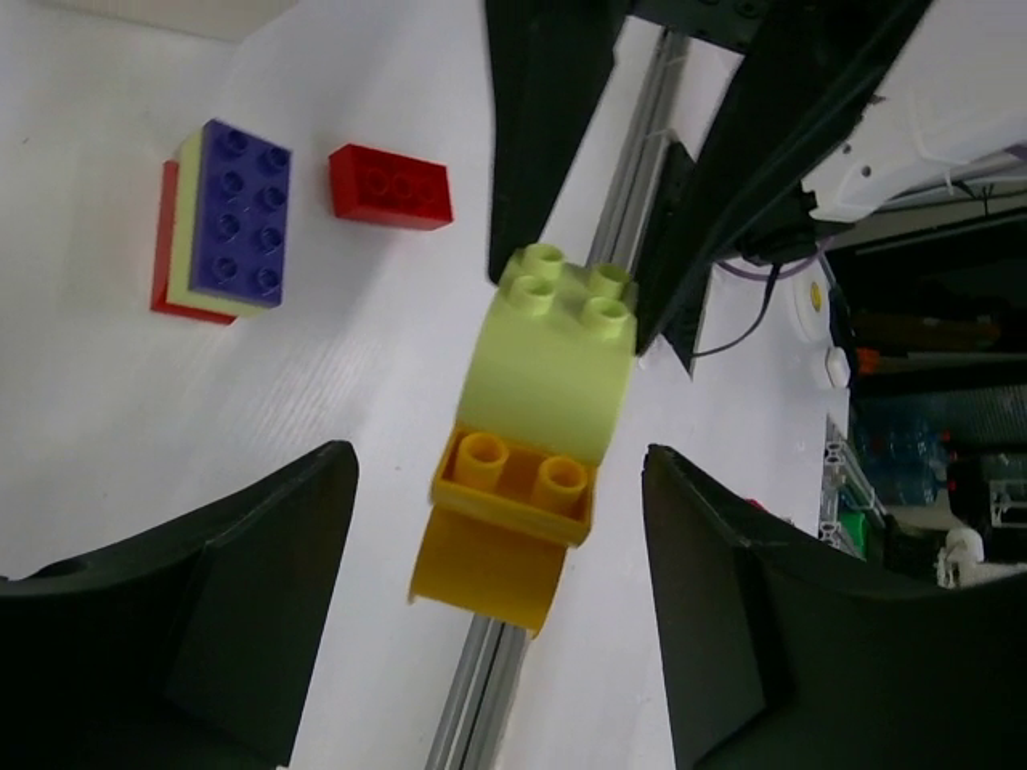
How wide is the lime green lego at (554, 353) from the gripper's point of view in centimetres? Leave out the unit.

3.2

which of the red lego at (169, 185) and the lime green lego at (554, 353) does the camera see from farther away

red lego

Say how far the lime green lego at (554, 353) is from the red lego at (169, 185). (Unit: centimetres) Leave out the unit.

20.5

